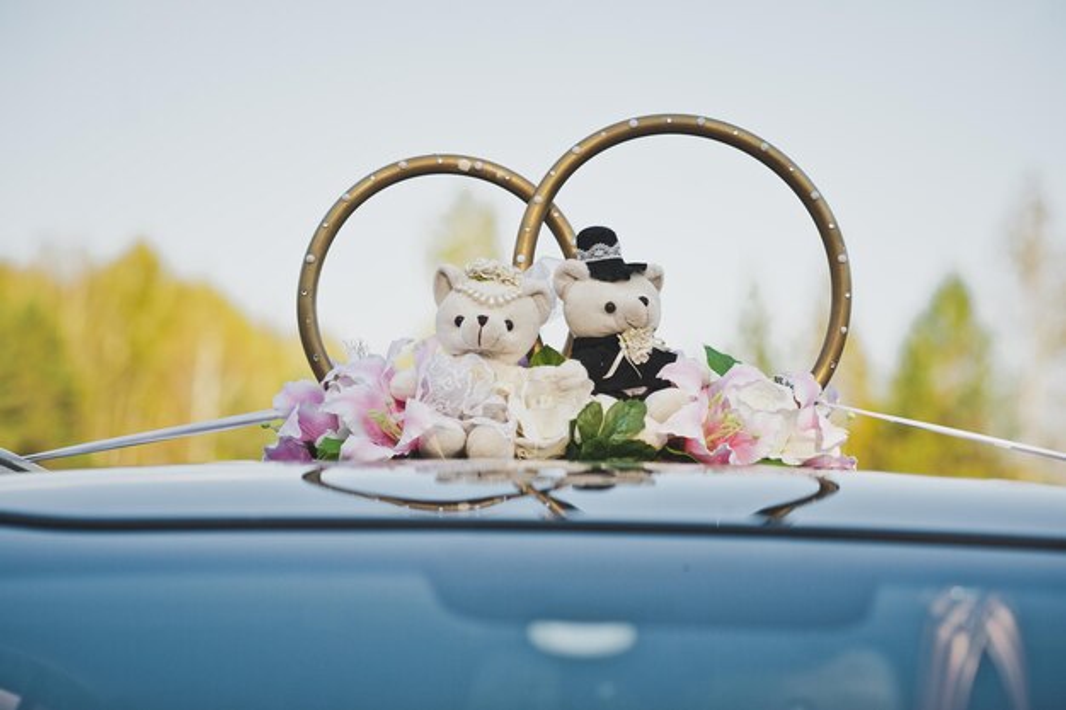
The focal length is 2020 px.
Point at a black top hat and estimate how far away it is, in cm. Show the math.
Position in the image: (605, 254)
Endpoints: (579, 232), (629, 276)
Span in the image = √((629 − 579)² + (276 − 232)²) = 67 px
Real span ≈ 6.5 cm
Distance from the camera = focal length × real span / span in the image = 2020 × 6.5 / 67 = 196.0 cm
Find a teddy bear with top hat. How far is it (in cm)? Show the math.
Position in the image: (613, 315)
Endpoints: (586, 229), (639, 397)
Span in the image = √((639 − 586)² + (397 − 229)²) = 176 px
Real span ≈ 16.9 cm
Distance from the camera = focal length × real span / span in the image = 2020 × 16.9 / 176 = 194.0 cm
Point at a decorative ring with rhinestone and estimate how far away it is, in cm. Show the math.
Position in the image: (736, 142)
Endpoints: (566, 152), (848, 268)
Span in the image = √((848 − 566)² + (268 − 152)²) = 305 px
Real span ≈ 33.5 cm
Distance from the camera = focal length × real span / span in the image = 2020 × 33.5 / 305 = 221.9 cm
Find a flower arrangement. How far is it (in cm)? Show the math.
Position in the image: (550, 421)
Endpoints: (275, 406), (847, 436)
Span in the image = √((847 − 275)² + (436 − 406)²) = 573 px
Real span ≈ 48.0 cm
Distance from the camera = focal length × real span / span in the image = 2020 × 48.0 / 573 = 169.2 cm
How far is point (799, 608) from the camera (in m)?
1.036
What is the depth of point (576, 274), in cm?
196.1
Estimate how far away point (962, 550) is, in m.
1.052
